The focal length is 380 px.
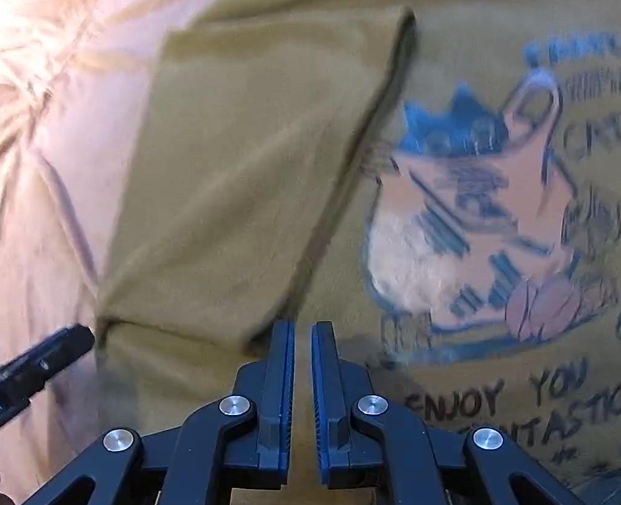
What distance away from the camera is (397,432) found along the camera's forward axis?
0.242 ft

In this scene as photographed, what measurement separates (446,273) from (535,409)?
55mm

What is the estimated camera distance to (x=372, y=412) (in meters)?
0.081

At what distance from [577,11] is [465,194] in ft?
0.352

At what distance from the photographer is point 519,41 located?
0.131 m

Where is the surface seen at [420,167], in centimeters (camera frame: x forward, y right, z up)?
(14.1, 4.1, 3.1)

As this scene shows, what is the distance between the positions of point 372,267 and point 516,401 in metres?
0.069

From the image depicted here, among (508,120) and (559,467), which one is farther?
(508,120)

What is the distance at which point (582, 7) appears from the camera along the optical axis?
118 millimetres

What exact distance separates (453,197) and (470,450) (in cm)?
8.9

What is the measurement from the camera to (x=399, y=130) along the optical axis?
14.9 centimetres

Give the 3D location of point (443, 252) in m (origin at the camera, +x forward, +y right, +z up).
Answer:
(0.130, 0.046, 0.000)

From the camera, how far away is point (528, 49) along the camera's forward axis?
12.8cm

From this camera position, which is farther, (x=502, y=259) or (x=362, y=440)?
(x=502, y=259)

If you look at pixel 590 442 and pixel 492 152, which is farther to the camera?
pixel 492 152

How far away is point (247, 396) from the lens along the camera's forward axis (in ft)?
0.297

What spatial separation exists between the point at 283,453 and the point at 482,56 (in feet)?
0.521

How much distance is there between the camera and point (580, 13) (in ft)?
0.389

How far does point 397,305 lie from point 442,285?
0.017 metres

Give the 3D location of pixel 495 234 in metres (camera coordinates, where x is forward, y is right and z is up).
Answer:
(0.123, 0.062, 0.006)

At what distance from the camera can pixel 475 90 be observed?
13.7 centimetres
